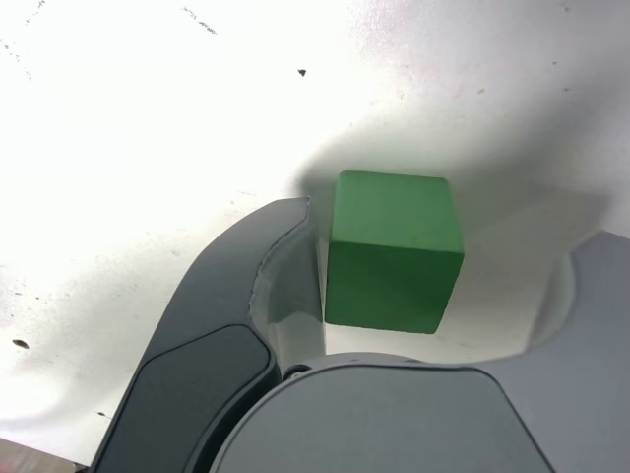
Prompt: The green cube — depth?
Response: 10.8 cm

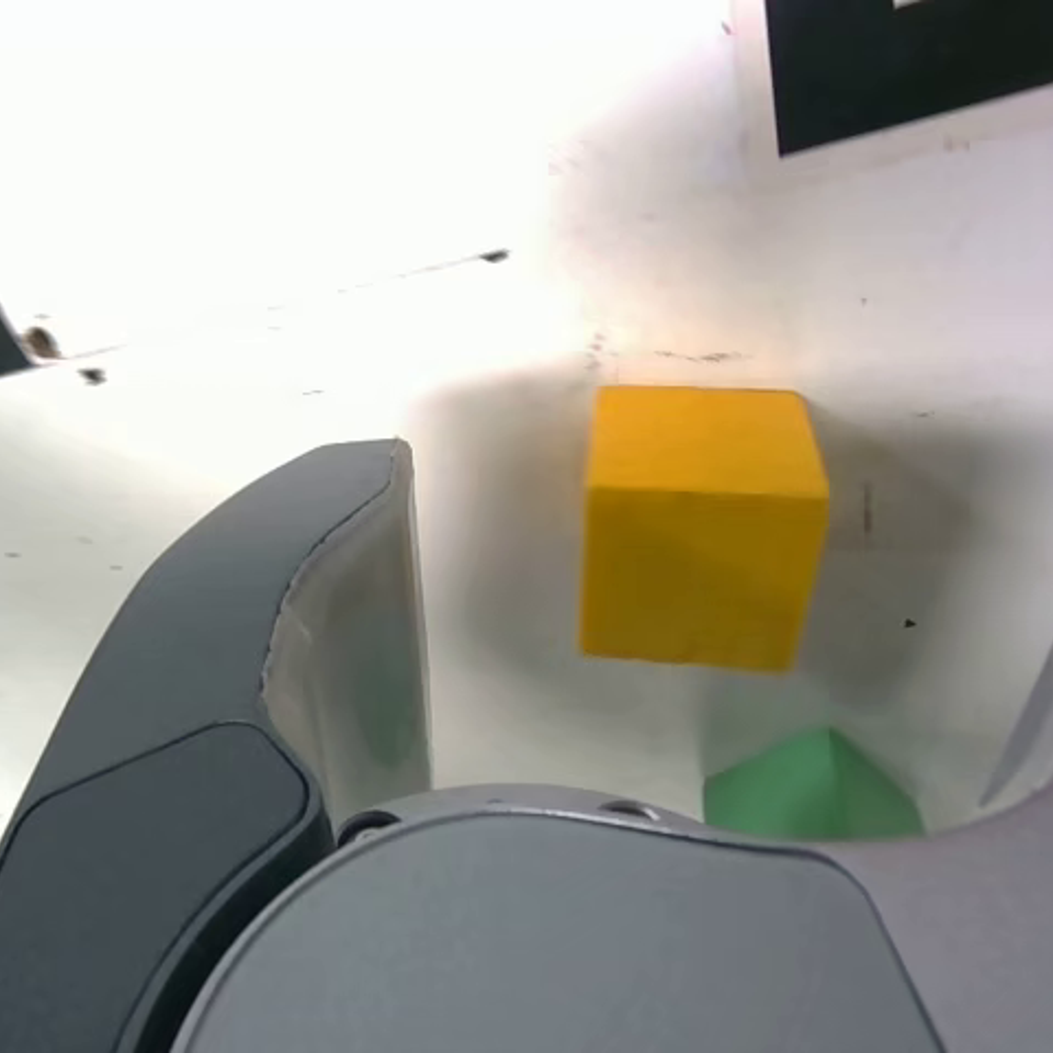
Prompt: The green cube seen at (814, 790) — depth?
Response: 20.9 cm

